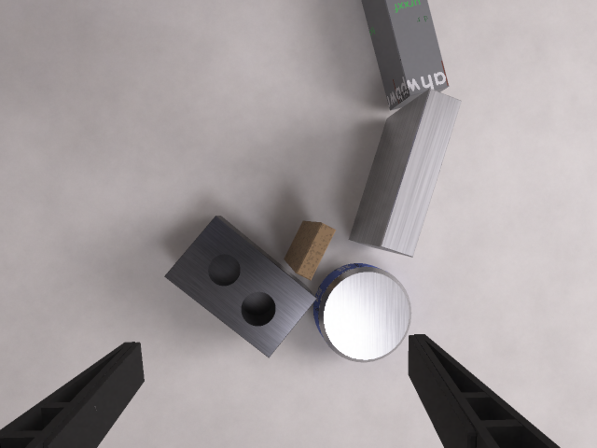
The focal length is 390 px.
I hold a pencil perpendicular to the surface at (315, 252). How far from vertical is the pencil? 0 deg
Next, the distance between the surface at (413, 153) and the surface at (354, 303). 5 inches
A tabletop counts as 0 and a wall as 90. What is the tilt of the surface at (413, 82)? 0 deg
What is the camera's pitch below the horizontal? 82 deg
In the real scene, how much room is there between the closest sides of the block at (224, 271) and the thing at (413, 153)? 2 inches
